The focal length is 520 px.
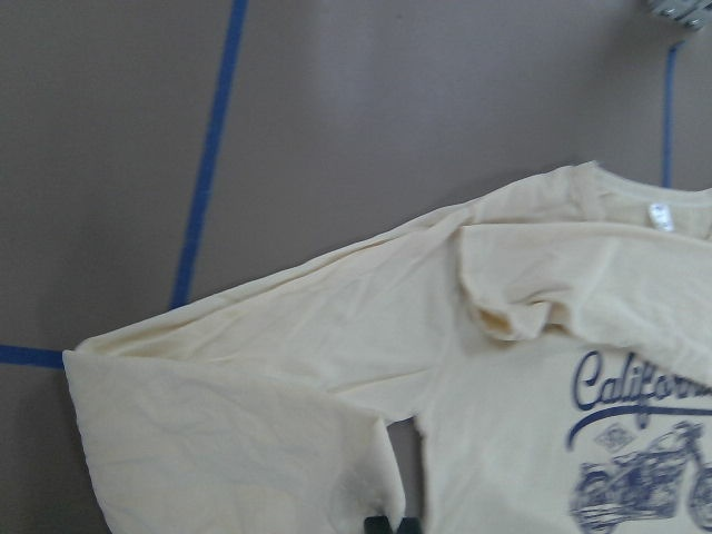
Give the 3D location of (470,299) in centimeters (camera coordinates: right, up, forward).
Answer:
(8.2, -2.1, 37.3)

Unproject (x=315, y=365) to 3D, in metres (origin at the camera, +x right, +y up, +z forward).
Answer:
(-0.026, -0.060, 0.325)

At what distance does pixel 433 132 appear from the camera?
1.326ft

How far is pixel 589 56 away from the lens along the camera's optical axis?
47.8 cm

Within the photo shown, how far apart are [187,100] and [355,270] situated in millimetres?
156

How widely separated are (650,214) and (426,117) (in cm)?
21.5

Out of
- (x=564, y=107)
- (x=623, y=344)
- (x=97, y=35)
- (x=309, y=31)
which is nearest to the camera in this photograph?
(x=97, y=35)

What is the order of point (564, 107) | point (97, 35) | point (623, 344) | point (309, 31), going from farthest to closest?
point (564, 107) > point (623, 344) > point (309, 31) > point (97, 35)

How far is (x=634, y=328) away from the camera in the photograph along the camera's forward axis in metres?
0.416

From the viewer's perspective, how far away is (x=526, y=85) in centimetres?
44.6

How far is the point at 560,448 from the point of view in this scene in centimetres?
39.6

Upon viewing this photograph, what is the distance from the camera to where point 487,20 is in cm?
43.9

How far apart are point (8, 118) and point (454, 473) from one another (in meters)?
0.357

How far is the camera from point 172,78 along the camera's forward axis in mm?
335

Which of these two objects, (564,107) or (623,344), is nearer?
(623,344)

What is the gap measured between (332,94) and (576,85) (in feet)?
0.782

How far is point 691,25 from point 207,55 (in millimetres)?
503

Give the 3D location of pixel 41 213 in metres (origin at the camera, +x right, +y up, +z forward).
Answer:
(-0.182, 0.033, 0.298)

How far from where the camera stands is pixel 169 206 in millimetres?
324

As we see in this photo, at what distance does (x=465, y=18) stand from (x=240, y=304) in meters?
0.303

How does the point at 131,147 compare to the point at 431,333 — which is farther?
the point at 431,333

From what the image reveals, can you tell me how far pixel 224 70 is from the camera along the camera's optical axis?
349mm

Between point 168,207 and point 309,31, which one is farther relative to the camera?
point 309,31
